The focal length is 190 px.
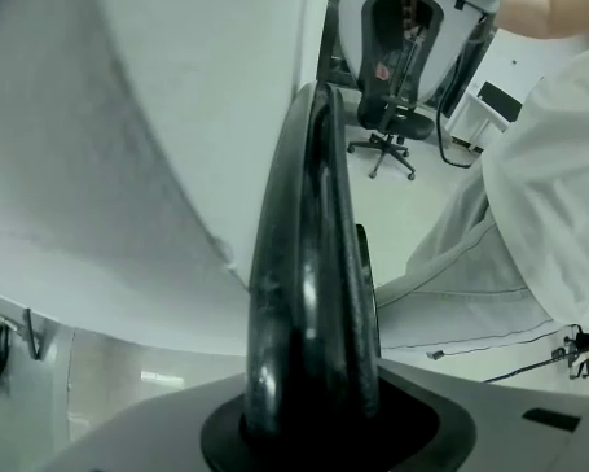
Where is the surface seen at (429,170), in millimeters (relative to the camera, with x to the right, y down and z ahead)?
(1301, -703, 1644)

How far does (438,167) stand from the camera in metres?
1.676

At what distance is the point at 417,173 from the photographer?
5.278 ft

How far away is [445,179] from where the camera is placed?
5.184 feet

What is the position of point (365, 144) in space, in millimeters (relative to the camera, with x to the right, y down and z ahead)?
(631, -876, 1698)

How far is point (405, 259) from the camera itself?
44.12 inches

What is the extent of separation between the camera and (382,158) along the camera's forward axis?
1623mm

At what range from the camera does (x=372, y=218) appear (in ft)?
4.303

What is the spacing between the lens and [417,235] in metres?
1.225

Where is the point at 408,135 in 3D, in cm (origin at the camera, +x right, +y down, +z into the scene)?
(81.3, -79.0, 125.6)

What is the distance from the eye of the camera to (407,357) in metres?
0.831

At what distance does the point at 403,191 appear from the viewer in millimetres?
1473
